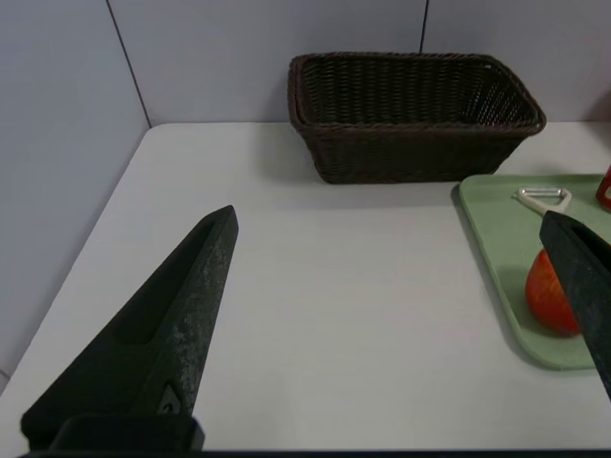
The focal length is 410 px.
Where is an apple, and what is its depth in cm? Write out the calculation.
Location: (548, 303)
Opposite edges: (532, 266), (562, 335)
Size in pixels = √((562 − 532)² + (335 − 266)²) = 75 px
Physical size ≈ 6.6 cm
Depth = focal length × physical size / size in pixels = 410 × 6.6 / 75 = 36.1 cm
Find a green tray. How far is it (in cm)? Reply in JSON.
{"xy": [505, 223], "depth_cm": 47.6}
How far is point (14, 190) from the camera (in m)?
0.345
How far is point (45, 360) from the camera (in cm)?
34.0
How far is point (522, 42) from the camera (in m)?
0.584
